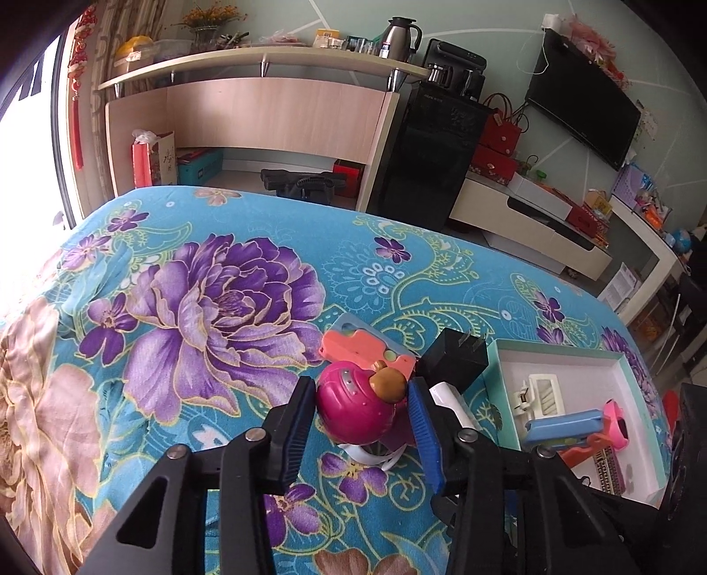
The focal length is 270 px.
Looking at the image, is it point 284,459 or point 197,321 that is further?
point 197,321

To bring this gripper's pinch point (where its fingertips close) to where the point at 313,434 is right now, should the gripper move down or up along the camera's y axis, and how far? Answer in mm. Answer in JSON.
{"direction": "down", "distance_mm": 45}

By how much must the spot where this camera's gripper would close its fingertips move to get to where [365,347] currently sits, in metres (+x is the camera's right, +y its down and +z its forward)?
(0.005, -0.009, 0.067)

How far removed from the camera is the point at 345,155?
1190 mm

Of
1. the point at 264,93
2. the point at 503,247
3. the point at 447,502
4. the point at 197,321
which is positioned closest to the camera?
the point at 447,502

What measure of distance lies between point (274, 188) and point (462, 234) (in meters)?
1.013

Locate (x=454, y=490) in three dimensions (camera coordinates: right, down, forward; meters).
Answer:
(0.028, 0.053, 0.064)

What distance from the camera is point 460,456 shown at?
2.87 inches

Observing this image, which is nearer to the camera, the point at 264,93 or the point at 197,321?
the point at 197,321

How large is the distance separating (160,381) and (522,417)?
29.8cm

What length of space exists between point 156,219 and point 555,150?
1.953 m

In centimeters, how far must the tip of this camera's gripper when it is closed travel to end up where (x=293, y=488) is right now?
8.0

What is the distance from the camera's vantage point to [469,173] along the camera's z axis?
115.7 centimetres

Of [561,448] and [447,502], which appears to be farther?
[561,448]

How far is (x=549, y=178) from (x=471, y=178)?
75.6 cm

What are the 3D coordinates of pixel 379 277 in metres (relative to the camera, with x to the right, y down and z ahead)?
(0.021, -0.036, 0.278)

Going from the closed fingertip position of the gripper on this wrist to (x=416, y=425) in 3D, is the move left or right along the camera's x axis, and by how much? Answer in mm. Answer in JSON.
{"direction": "right", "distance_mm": 23}

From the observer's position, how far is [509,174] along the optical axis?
3.852ft

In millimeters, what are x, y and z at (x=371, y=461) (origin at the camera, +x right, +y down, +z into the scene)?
(8, 93, 152)

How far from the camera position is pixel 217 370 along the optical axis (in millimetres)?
174

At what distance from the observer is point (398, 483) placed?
0.151 m

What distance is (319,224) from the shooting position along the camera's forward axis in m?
0.323

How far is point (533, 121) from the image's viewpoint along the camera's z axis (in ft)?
3.398

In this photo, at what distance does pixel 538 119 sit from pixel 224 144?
1783 mm

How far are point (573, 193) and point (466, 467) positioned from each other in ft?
6.952

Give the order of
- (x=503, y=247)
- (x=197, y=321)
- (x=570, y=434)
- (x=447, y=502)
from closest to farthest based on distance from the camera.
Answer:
(x=447, y=502) → (x=570, y=434) → (x=197, y=321) → (x=503, y=247)

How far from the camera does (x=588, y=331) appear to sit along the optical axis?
317mm
